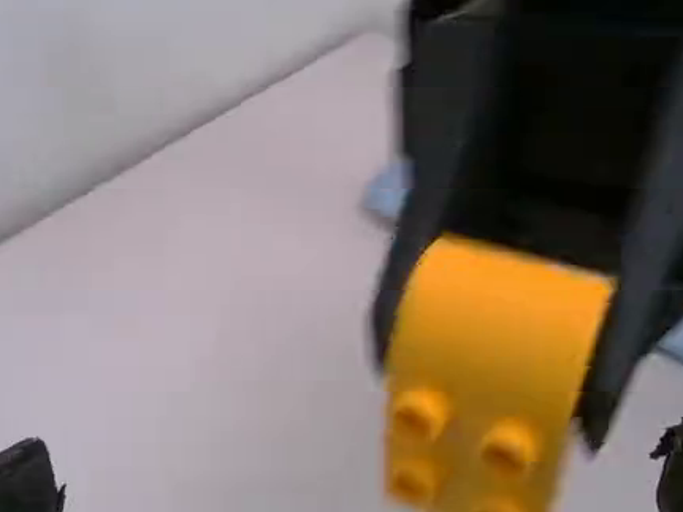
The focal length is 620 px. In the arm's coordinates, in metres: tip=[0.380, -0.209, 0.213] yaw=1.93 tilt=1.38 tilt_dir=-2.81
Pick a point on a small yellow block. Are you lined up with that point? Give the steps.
Small yellow block: pixel (488, 343)
Where the gripper would land if lowered vertically: below the image
Gap right in the image ≈ 0.018 m
Gap up in the image ≈ 0.014 m
Image right, in the arm's axes = (cos(yaw), sin(yaw)) = (cos(1.93), sin(1.93)) = (-0.352, 0.936)
Image up, in the arm's axes = (-sin(yaw), cos(yaw)) = (-0.936, -0.352)
Move = gap right × image right + gap up × image up = 0.018 × (-0.352, 0.936) + 0.014 × (-0.936, -0.352) = (-0.019, 0.012) m
New position = tip + move = (0.380, -0.209) + (-0.019, 0.012) = (0.361, -0.197) m
Distance to move = √((-0.019)² + 0.012²) = 0.022 m
Lined up (within 0.02 m)? 0.022 ≥ 0.02, so no
